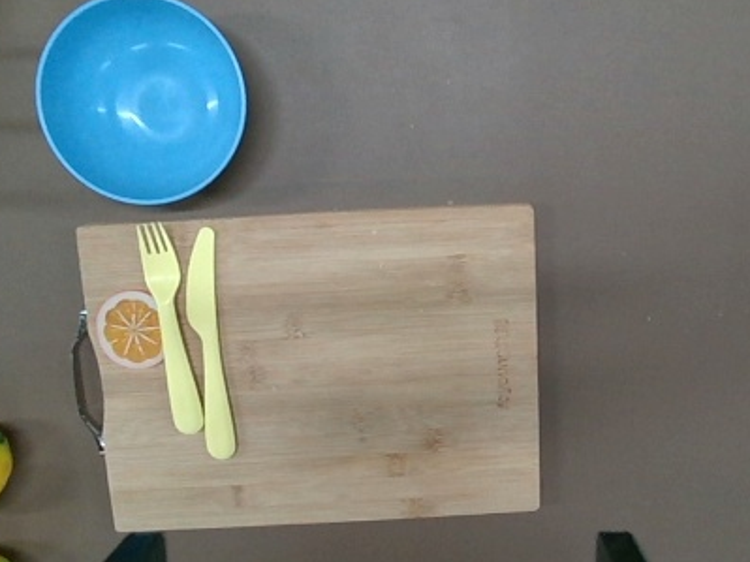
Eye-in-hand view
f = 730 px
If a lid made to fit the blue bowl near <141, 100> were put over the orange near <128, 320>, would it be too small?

No.

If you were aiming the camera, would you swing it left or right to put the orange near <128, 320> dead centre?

Left.

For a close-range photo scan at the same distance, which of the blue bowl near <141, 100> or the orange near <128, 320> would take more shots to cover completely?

The blue bowl.

